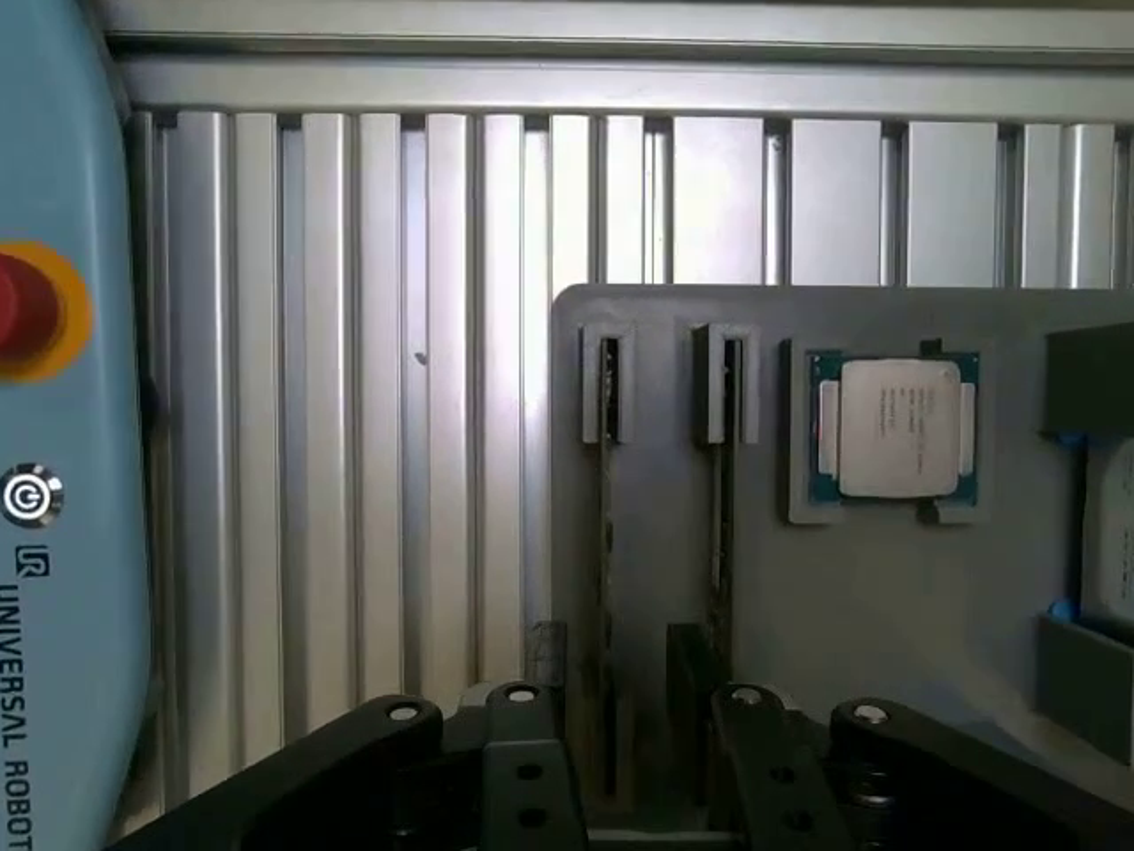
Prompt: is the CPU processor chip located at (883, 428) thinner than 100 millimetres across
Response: yes

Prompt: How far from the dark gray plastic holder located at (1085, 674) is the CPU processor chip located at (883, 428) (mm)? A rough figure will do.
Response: 96 millimetres

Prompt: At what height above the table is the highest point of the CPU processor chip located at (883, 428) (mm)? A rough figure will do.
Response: 21 millimetres

